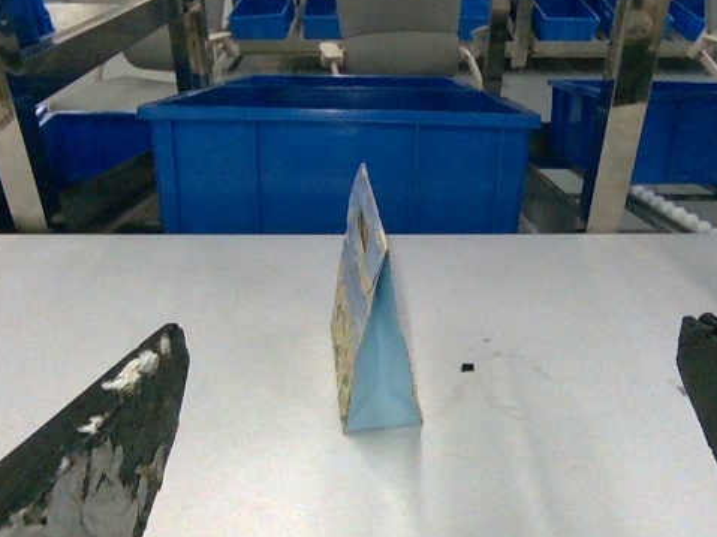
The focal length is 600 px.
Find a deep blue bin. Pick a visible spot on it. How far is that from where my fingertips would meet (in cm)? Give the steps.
Where the fingertips would meet: at (439, 340), depth ≈ 10.0 cm
Deep blue bin: at (261, 154), depth ≈ 70.1 cm
Forward = object depth − fingertip depth = 70.1 − 10.0 = 60.1 cm
Right of the fingertips ≈ -15.5 cm
Down from the fingertips ≈ -8.1 cm
Distance = √(forward² + right² + down²) = √(60.1² + (-15.5)² + (-8.1)²) = 62.6 cm
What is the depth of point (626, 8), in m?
0.593
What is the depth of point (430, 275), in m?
0.597
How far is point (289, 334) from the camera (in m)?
0.512
